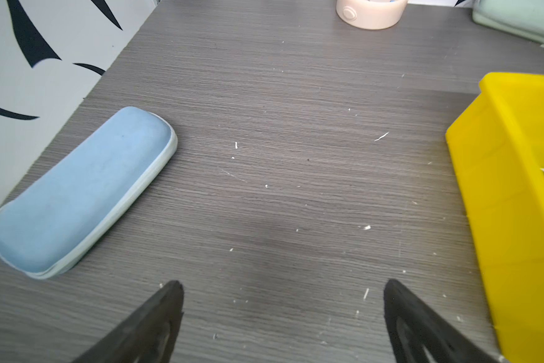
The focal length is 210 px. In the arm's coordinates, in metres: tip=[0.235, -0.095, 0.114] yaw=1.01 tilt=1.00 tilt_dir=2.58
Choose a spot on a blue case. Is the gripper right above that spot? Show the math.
Blue case: pixel (44, 230)
Where the gripper would land: (275, 303)
Gap right in the image ~ -0.207 m
Gap up in the image ~ 0.055 m
Image right, in the arm's axes = (cos(yaw), sin(yaw)) = (cos(1.01), sin(1.01)) = (0.532, 0.847)
Image up, in the arm's axes = (-sin(yaw), cos(yaw)) = (-0.847, 0.532)
Move = gap right * image right + gap up * image up = -0.207 * (0.532, 0.847) + 0.055 * (-0.847, 0.532) = (-0.157, -0.146) m
Goal = tip + move = (0.235, -0.095) + (-0.157, -0.146) = (0.078, -0.241) m
Distance to move = sqrt((-0.157)**2 + (-0.146)**2) = 0.214 m
Lined up (within 0.02 m)? 0.214 >= 0.02, so no
